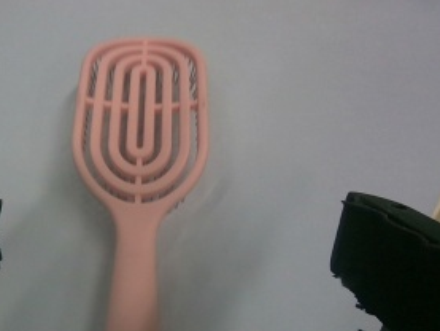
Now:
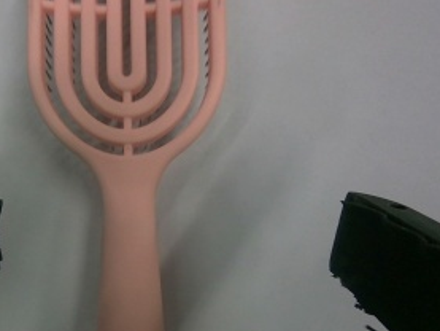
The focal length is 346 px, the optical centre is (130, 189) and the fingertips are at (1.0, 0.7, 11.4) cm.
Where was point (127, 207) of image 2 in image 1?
[135, 241]
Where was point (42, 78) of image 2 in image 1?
[81, 146]
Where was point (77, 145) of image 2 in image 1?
[100, 194]
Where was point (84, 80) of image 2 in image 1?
[109, 148]
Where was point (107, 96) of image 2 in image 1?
[124, 160]
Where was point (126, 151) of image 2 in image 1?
[136, 200]
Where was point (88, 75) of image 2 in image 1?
[112, 145]
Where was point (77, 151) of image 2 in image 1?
[100, 199]
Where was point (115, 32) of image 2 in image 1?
[133, 120]
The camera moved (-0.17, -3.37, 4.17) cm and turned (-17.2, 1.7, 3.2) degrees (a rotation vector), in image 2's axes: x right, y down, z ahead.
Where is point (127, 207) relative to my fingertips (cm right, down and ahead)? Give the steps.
Same point in image 1: (135, 241)
Lens distortion: small
Corrected for the turn = (135, 241) rotated by (17.2, -1.7, -3.2) degrees = (125, 136)
Shift in y = 136 - 207 = -71 px
Pixels from centre = 136 - 189 = -53 px
Depth = (focal length * move down - pixels from centre * move ahead) / shift = (346 * (-3.37) - (-53) * 4.17) / (-71) = (-1166.02 - (-221.01)) / (-71) = -945.01 / (-71) = 13.3 cm
Right of the camera = (x - centre x) * depth / focal length = (127 - 130) * 13.3 / 346 = -0.1 cm
Down from the camera = (y - centre y) * depth / focal length = (207 - 189) * 13.3 / 346 = 0.7 cm
Offset = (right, down, depth) - fingertips = (-0.1, 0.7, 13.3) - (1.0, 0.7, 11.4) = (-1.1, 0.0, 1.9) cm
Is that point where the fingertips would close? no
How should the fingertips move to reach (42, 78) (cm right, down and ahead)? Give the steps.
Same point in image 1: (81, 146)
Lens distortion: small
Corrected for the turn = (81, 146) rotated by (17.2, -1.7, -3.2) degrees = (60, 36)
Shift in y = 36 - 78 = -42 px
Pixels from centre = 36 - 189 = -153 px
Depth = (focal length * move down - pixels from centre * move ahead) / shift = (346 * (-3.37) - (-153) * 4.17) / (-42) = (-1166.02 - (-638.01)) / (-42) = -528.01 / (-42) = 12.6 cm
Right of the camera = (x - centre x) * depth / focal length = (42 - 130) * 12.6 / 346 = -3.2 cm
Down from the camera = (y - centre y) * depth / focal length = (78 - 189) * 12.6 / 346 = -4.0 cm
Offset = (right, down, depth) - fingertips = (-3.2, -4.0, 12.6) - (1.0, 0.7, 11.4) = (-4.2, -4.7, 1.2) cm
Is that point where the fingertips would close? no
